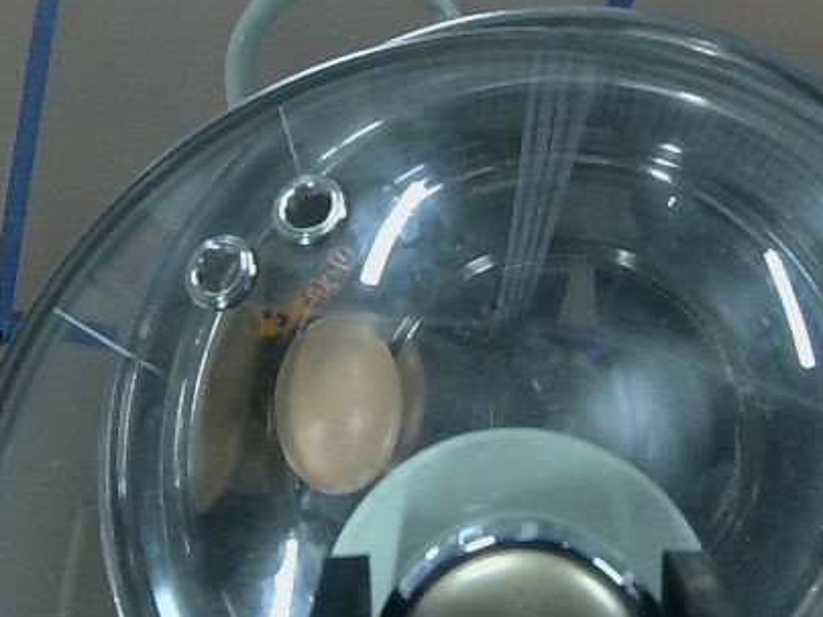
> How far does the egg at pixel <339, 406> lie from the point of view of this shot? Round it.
0.29 m
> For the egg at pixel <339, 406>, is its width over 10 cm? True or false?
false
